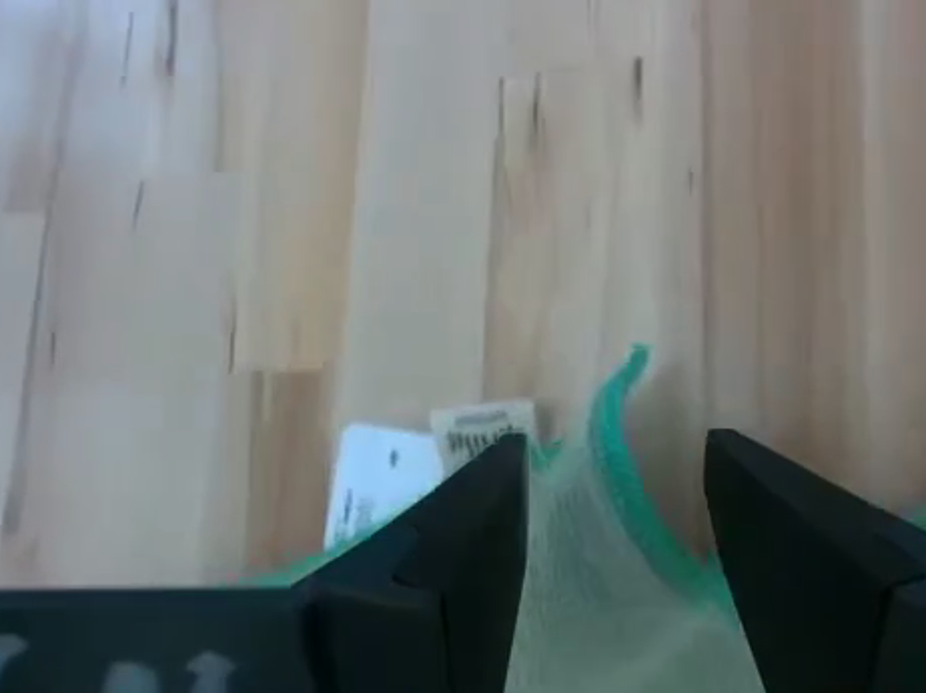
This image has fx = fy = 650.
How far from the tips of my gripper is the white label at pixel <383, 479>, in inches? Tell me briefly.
Estimated at 3.1 in.

